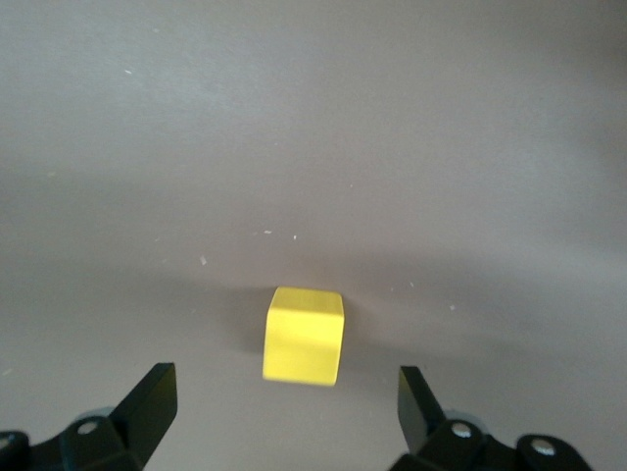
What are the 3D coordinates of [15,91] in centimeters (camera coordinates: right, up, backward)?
(-21.4, 10.3, -26.7)

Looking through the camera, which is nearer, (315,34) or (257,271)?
(315,34)

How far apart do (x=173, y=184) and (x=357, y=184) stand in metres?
0.133

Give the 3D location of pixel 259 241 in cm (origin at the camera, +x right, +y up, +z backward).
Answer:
(-4.2, -0.4, -28.3)

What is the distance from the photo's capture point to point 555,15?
0.249 meters

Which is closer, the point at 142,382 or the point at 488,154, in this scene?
the point at 142,382

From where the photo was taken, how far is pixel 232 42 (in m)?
0.257

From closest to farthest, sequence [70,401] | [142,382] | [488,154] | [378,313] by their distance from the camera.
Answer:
[142,382], [488,154], [378,313], [70,401]

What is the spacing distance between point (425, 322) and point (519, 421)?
117 millimetres

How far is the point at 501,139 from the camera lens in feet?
0.868

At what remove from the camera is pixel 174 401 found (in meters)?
0.151

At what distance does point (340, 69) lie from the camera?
0.259m

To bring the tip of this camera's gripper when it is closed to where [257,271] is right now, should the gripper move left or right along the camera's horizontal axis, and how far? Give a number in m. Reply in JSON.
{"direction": "left", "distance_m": 0.034}

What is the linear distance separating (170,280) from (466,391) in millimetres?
249

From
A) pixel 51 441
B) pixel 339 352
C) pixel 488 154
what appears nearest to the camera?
pixel 51 441

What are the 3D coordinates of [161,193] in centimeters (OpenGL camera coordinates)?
(-11.4, 3.2, -27.8)

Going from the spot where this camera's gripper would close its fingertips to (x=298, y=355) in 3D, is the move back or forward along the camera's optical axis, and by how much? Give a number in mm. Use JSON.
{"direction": "forward", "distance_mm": 84}

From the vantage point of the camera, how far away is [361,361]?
0.299 meters

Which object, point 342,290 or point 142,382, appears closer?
point 142,382

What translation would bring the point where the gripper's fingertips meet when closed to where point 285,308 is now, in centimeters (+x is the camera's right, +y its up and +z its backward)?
(-0.9, 1.3, -8.4)

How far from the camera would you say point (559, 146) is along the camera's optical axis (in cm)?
26.4

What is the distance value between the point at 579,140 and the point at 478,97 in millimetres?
78

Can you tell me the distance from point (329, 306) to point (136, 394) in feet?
0.505

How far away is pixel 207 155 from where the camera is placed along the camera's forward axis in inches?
10.70

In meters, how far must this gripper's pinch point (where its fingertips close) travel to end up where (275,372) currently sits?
0.093

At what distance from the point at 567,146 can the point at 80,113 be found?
0.346 metres

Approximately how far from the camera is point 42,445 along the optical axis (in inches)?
4.18
